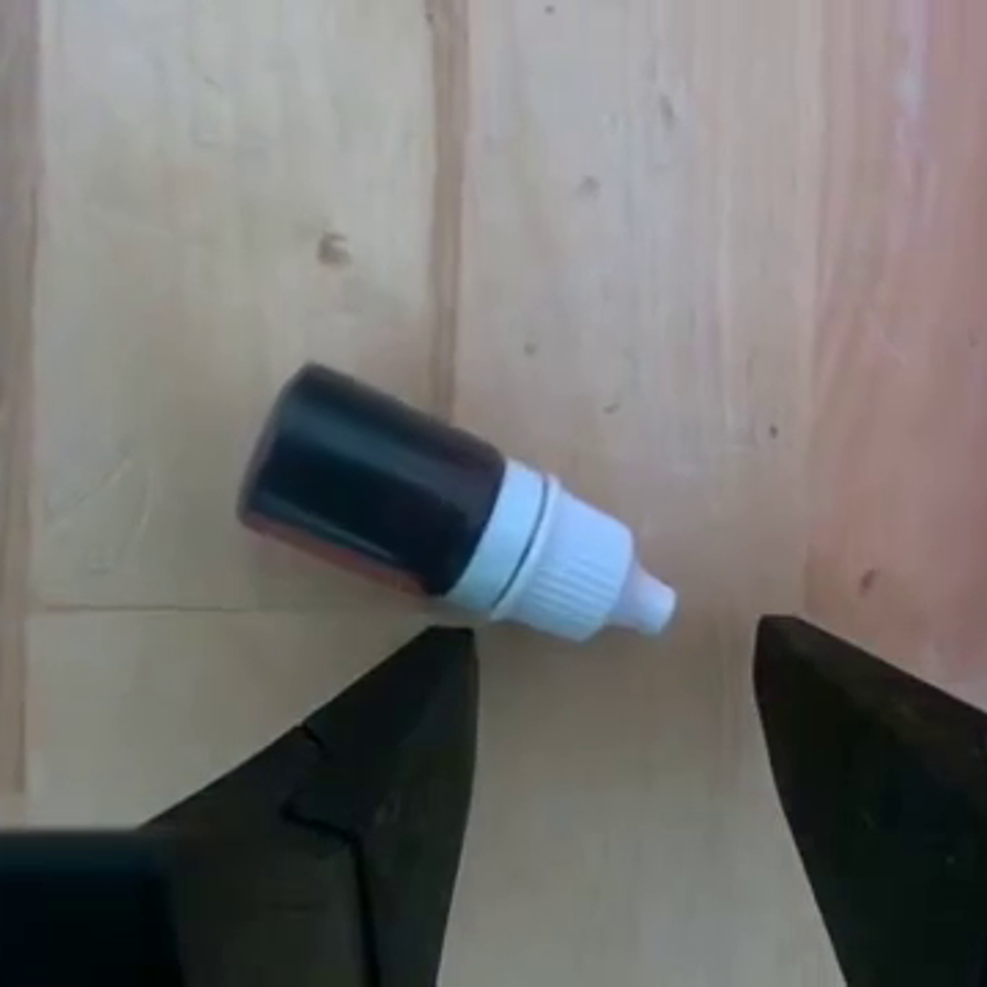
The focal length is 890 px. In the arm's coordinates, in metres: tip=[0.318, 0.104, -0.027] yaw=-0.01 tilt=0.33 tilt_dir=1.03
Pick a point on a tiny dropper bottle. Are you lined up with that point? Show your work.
Tiny dropper bottle: at (434, 522)
Where the gripper would land: (619, 648)
Error right in the picture ≈ -0.025 m
Error up in the picture ≈ 0.019 m
Picture right, in the arm's axes = (cos(yaw), sin(yaw)) = (cos(-0.01), sin(-0.01)) = (1.000, -0.010)
Picture up, in the arm's axes = (-sin(yaw), cos(yaw)) = (0.010, 1.000)
Move = error right × picture right + error up × picture up = -0.025 × (1.000, -0.010) + 0.019 × (0.010, 1.000) = (-0.025, 0.019) m
New position = tip + move = (0.318, 0.104) + (-0.025, 0.019) = (0.293, 0.123) m
Length of the move = √((-0.025)² + 0.019²) = 0.031 m
Lined up (within 0.02 m)? 0.031 ≥ 0.02, so no
